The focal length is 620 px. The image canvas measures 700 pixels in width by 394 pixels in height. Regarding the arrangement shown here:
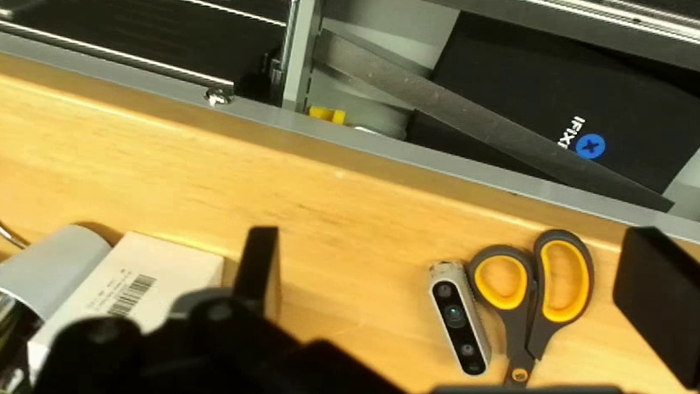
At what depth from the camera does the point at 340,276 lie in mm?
471

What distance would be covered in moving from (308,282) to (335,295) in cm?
2.4

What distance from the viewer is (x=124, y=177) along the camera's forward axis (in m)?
0.471

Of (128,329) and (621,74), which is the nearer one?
(128,329)

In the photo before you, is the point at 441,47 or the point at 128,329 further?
the point at 441,47

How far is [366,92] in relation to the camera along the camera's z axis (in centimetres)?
54.6

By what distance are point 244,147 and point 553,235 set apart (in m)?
0.218

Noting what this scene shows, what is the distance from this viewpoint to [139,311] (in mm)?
413

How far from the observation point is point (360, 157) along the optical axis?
45.5cm

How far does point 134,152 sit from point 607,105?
0.358 metres

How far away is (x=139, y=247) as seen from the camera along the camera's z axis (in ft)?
1.560

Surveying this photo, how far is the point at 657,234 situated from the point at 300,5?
1.198 ft

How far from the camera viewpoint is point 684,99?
0.466 m

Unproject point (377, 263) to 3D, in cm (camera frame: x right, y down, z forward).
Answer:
(2.0, 4.9, 45.9)

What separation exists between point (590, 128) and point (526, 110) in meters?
0.051

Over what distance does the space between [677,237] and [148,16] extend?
0.494 m

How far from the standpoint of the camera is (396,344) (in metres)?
0.486

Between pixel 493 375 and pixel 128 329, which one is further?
pixel 493 375

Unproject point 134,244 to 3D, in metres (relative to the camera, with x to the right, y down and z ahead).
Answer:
(-0.167, 0.037, 0.479)

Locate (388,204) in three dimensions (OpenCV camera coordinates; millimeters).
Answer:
(27, 5, 435)

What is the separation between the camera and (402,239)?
445 millimetres
